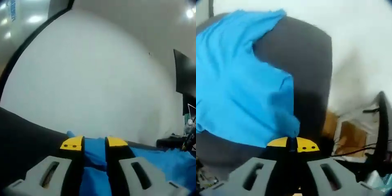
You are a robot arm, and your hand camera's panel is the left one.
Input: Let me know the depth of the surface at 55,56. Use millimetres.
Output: about 597 millimetres
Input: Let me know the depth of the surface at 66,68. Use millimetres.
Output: about 626 millimetres
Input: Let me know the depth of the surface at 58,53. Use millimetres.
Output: about 611 millimetres
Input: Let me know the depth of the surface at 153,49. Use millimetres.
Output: about 1343 millimetres
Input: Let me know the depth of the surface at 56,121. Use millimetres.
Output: about 534 millimetres
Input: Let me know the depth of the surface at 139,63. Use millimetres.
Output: about 1068 millimetres
